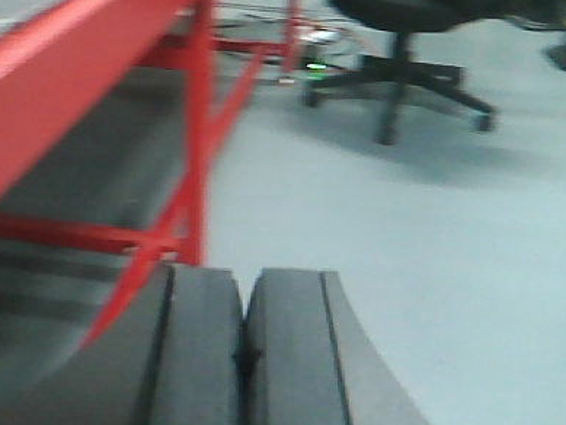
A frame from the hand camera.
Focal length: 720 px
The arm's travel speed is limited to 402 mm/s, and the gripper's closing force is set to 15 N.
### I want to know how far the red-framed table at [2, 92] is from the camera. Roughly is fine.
Its depth is about 0.5 meters.

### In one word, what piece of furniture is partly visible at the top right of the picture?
Chair

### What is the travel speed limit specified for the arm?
The arm's travel speed is limited to 402 mm/s.

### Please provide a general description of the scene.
The view looks across a pale, smooth floor, with dark gripper fingers at the bottom edge. A red metal frame stands along the left side, and the dark wheeled base of a chair is in the background. The image is somewhat blurry, and some cables or small items lie on the floor near the top.

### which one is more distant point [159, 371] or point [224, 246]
Point [224, 246] is deeper.

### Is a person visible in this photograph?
No, there is no person visible in the photograph.

